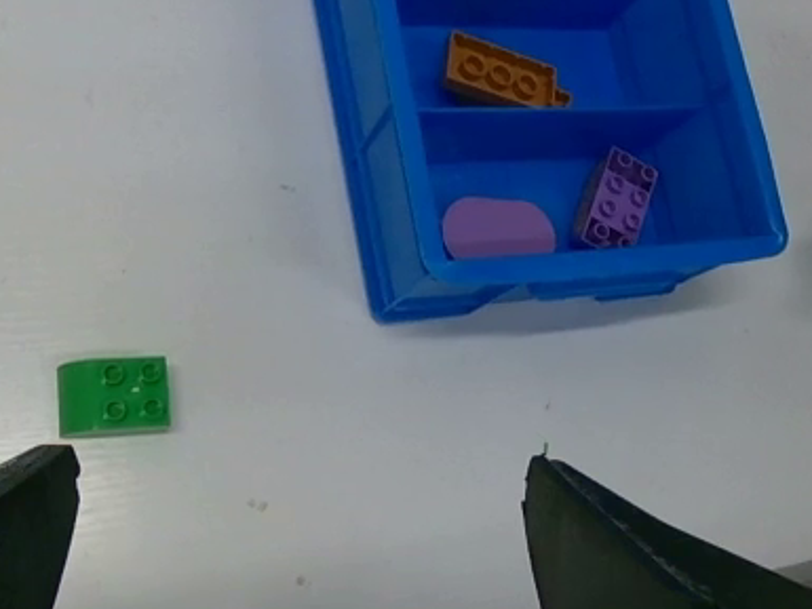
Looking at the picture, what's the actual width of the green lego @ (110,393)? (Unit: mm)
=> For the green lego @ (110,393), the width is 46 mm.
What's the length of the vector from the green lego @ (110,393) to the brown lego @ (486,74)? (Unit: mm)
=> The segment joining the green lego @ (110,393) and the brown lego @ (486,74) has a length of 259 mm.
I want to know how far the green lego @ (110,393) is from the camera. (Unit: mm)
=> From the viewpoint of this photo, the green lego @ (110,393) is 361 mm away.
